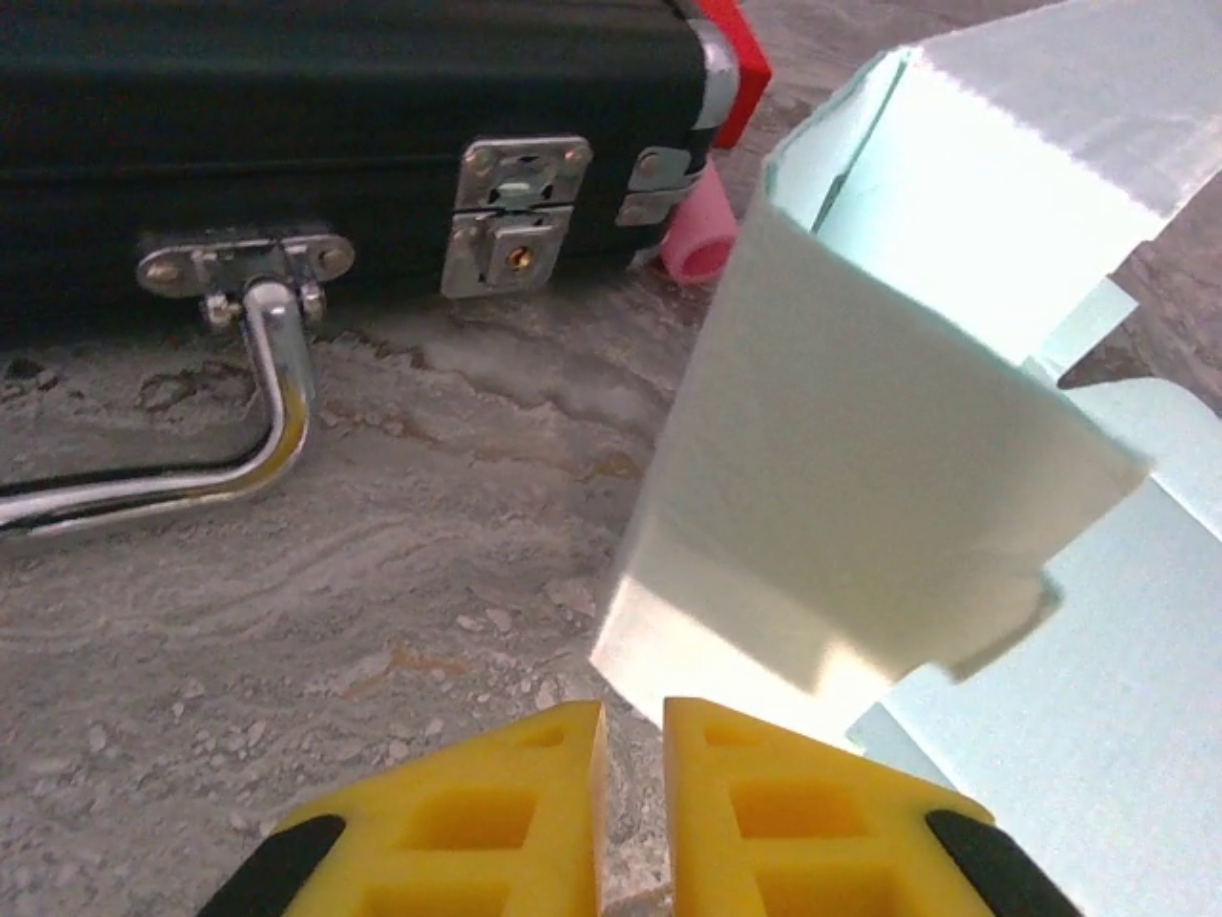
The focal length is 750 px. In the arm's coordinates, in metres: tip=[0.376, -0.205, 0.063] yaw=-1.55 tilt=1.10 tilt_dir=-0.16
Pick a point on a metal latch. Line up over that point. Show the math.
Metal latch: at (512, 211)
Going straight down, the gripper lands at: (546, 811)
Gap right in the picture ~ -0.023 m
Gap up in the picture ~ 0.103 m
Picture right, in the arm's axes = (cos(yaw), sin(yaw)) = (cos(-1.55), sin(-1.55)) = (0.021, -1.000)
Picture up, in the arm's axes = (-sin(yaw), cos(yaw)) = (1.000, 0.021)
Move = gap right * picture right + gap up * picture up = -0.023 * (0.021, -1.000) + 0.103 * (1.000, 0.021) = (0.103, 0.025) m
Goal = tip + move = (0.376, -0.205) + (0.103, 0.025) = (0.479, -0.180) m
Length of the move = sqrt(0.103**2 + 0.025**2) = 0.106 m
Lined up before moving (within 0.02 m)? 0.106 >= 0.02, so no
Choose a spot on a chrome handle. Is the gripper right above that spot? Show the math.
Chrome handle: at (291, 398)
Going straight down, the gripper lands at: (546, 811)
Gap right in the picture ~ -0.055 m
Gap up in the picture ~ 0.062 m
Picture right, in the arm's axes = (cos(yaw), sin(yaw)) = (cos(-1.55), sin(-1.55)) = (0.021, -1.000)
Picture up, in the arm's axes = (-sin(yaw), cos(yaw)) = (1.000, 0.021)
Move = gap right * picture right + gap up * picture up = -0.055 * (0.021, -1.000) + 0.062 * (1.000, 0.021) = (0.061, 0.056) m
Goal = tip + move = (0.376, -0.205) + (0.061, 0.056) = (0.437, -0.149) m
Length of the move = sqrt(0.061**2 + 0.056**2) = 0.083 m
Lined up (within 0.02 m)? 0.083 >= 0.02, so no
